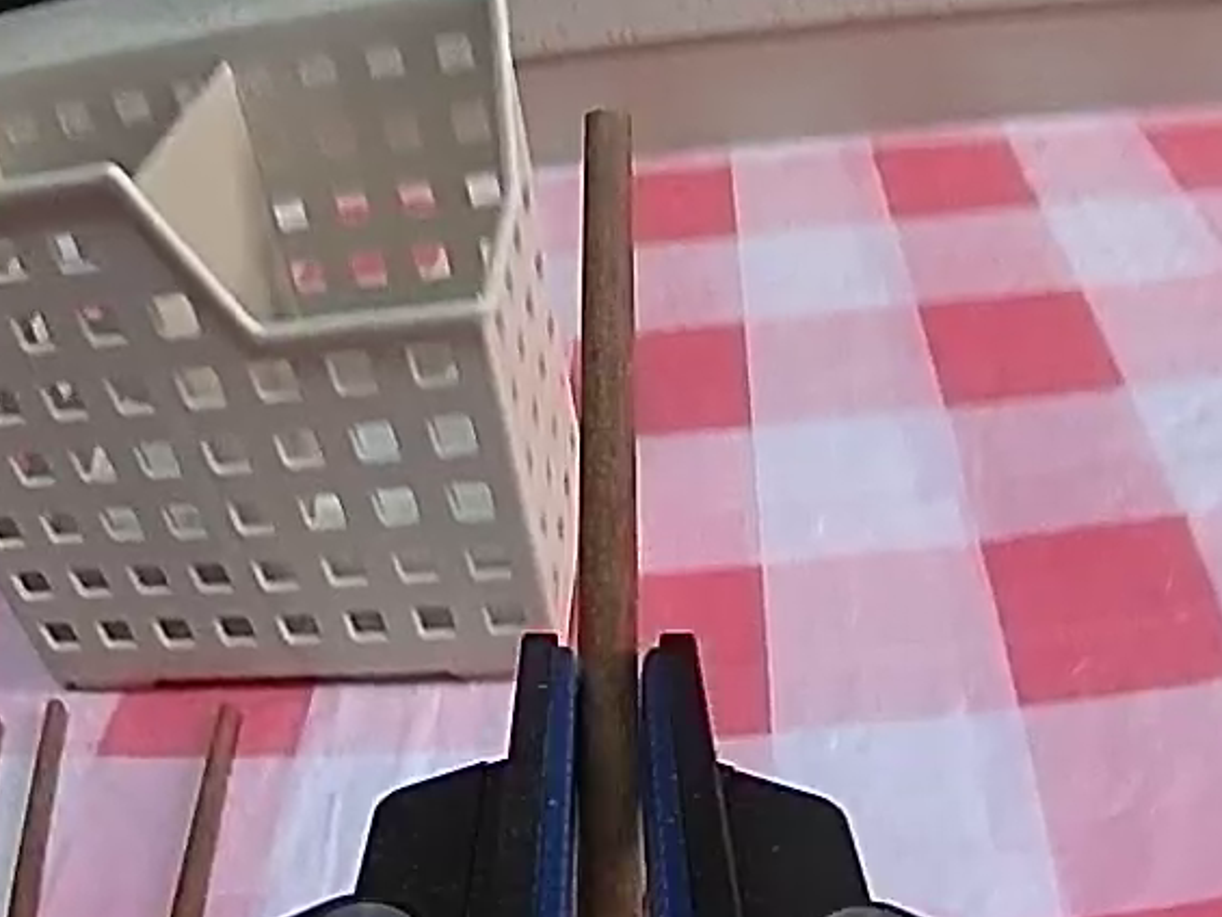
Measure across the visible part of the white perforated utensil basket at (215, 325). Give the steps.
True size ≈ 15.7 cm
Opposite edges: (145, 54), (257, 675)
Size in pixels = √((257 − 145)² + (675 − 54)²) = 631 px
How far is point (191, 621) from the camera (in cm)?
31.3
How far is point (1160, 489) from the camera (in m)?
0.334
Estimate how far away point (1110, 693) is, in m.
0.283
